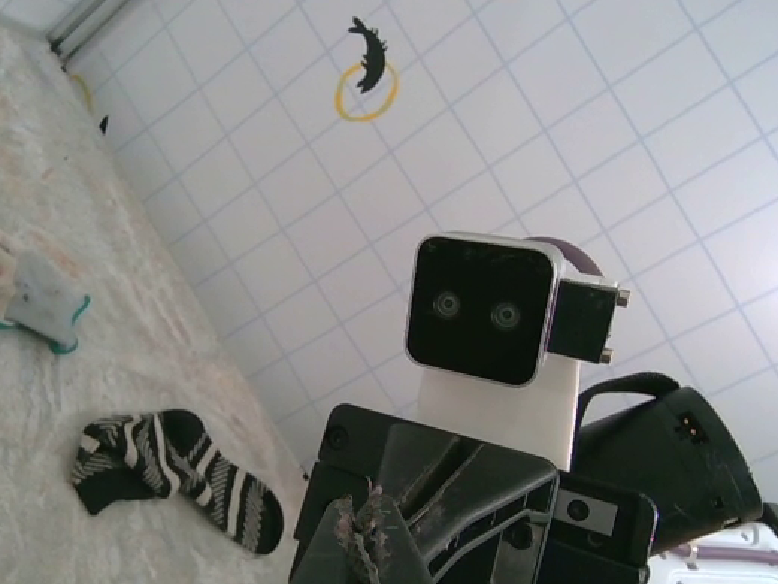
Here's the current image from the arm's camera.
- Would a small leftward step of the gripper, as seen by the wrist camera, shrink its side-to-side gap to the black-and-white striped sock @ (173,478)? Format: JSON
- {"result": "yes"}
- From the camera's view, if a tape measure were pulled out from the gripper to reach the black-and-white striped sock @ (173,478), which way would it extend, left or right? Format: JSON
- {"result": "left"}
